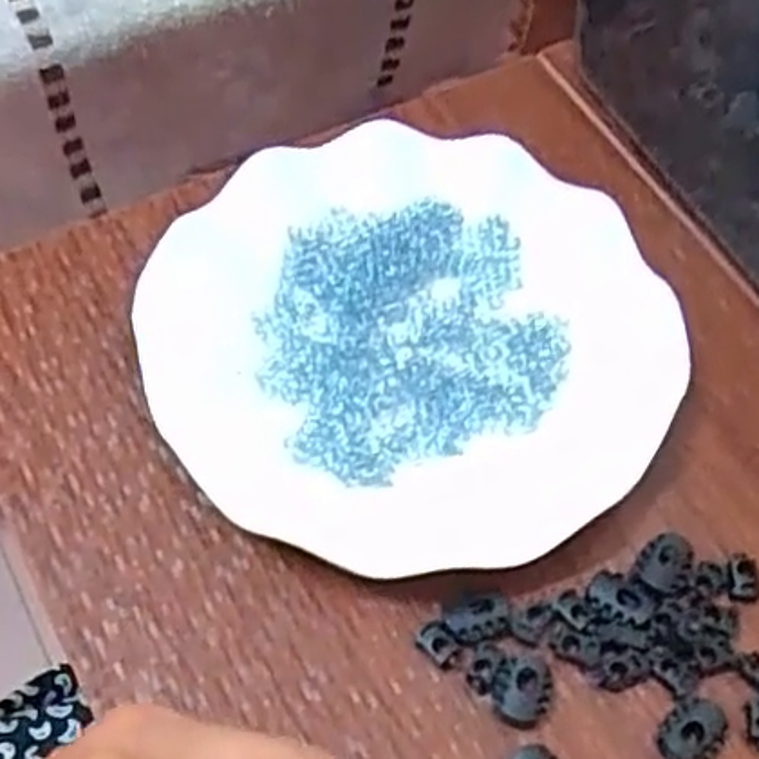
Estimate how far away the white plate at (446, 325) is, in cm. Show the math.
Endpoints: (136, 349), (693, 353)
True span ≈ 20.1 cm
Span in the image = √((693 - 136)² + (353 - 349)²) = 557 px
Focal length ≈ 1070 px
Distance = focal length · true span / span in the image = 1070 · 20.1 / 557 = 38.6 cm
